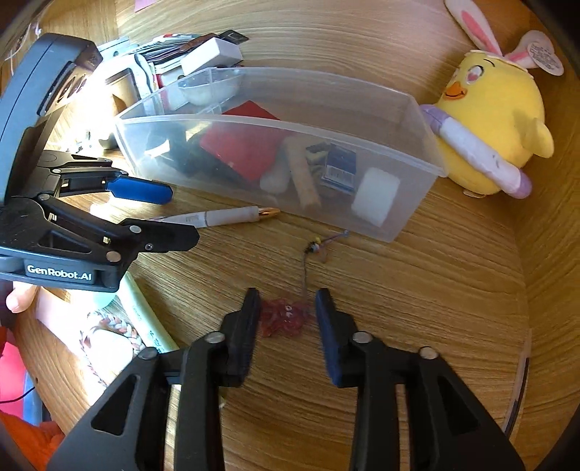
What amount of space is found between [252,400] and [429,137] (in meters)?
0.19

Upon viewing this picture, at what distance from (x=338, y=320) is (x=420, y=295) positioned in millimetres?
80

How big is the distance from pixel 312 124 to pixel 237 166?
0.15 m

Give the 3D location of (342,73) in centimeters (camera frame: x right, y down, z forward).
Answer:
(8.3, -24.4, 25.3)

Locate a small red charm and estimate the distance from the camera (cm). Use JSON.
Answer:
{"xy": [283, 319], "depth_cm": 12.1}

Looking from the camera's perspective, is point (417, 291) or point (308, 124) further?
point (308, 124)

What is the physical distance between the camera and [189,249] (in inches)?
5.57

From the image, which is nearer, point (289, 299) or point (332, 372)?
point (332, 372)

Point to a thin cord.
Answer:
(304, 275)

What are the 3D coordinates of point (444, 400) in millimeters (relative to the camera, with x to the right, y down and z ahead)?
(49, 50, 42)

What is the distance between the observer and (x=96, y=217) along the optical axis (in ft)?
0.28

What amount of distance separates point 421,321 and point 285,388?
0.09 meters

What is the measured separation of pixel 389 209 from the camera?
0.417ft

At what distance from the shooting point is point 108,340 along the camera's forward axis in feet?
0.34

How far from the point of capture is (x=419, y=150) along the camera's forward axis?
0.13 metres

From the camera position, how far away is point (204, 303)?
12.6cm

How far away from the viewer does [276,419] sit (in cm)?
8.8

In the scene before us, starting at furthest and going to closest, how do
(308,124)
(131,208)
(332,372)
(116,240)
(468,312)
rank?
(308,124), (131,208), (468,312), (116,240), (332,372)

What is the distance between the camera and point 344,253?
0.483 ft
